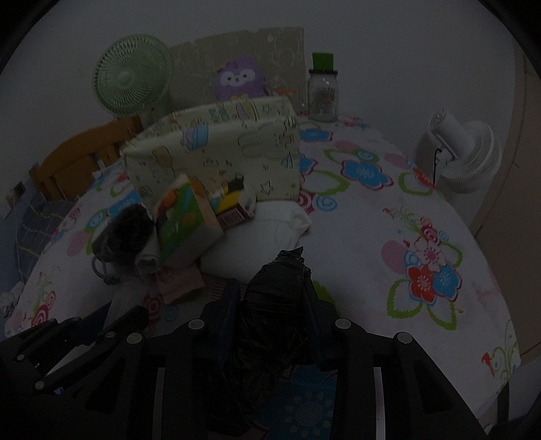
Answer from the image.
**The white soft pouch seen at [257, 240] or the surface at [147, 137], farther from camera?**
the surface at [147, 137]

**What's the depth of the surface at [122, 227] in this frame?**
17.3 cm

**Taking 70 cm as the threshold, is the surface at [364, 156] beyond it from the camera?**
no

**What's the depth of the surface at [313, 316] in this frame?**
8.2 cm

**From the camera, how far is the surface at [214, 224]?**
15.5 cm

